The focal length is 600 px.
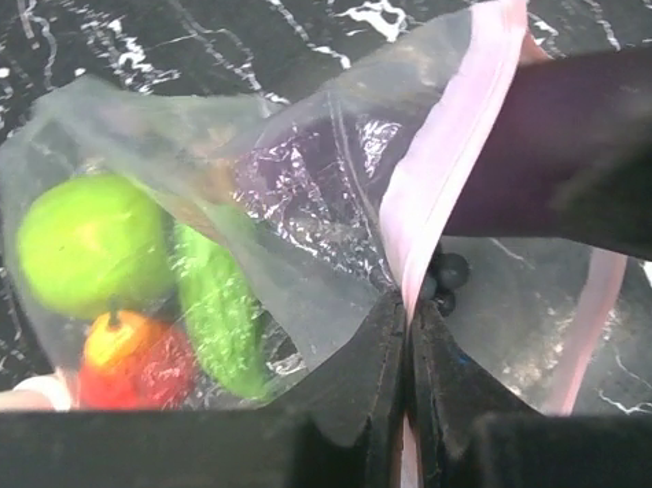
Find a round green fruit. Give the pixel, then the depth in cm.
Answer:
(94, 241), 30.5 cm

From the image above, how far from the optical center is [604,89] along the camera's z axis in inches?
5.29

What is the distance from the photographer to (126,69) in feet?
1.29

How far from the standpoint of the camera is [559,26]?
0.36 m

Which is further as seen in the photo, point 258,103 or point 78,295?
point 258,103

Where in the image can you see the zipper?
(456, 126)

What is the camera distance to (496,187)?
6.01 inches

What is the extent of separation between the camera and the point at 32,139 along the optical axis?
1.303 ft

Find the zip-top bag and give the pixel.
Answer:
(299, 180)

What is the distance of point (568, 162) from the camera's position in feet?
0.45

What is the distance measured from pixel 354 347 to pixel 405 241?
0.101 ft

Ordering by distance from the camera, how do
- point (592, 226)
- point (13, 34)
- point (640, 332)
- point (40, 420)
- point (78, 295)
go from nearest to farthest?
point (40, 420), point (592, 226), point (78, 295), point (640, 332), point (13, 34)

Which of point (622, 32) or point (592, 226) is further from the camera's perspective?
point (622, 32)

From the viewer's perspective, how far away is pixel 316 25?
0.38 metres

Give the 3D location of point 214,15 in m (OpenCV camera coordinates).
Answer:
(-0.069, -0.146, 0.390)

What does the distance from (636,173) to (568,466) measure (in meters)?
0.10

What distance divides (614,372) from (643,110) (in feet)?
0.84

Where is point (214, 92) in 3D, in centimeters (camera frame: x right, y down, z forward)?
(-6.8, -9.5, 38.5)

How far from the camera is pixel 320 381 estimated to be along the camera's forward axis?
0.09m

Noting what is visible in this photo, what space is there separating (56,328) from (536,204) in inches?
12.19
